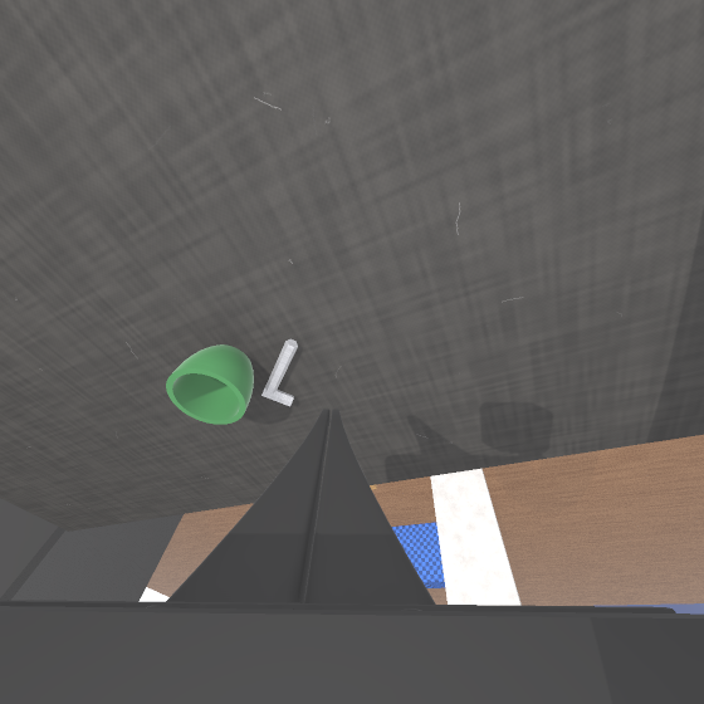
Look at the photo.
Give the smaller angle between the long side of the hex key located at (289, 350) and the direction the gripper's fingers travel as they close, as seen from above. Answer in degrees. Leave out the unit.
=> 63
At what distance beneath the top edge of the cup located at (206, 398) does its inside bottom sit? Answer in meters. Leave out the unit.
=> 0.029
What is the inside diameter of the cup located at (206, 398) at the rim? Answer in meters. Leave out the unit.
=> 0.042
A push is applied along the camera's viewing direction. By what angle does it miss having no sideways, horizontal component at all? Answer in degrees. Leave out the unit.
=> 37
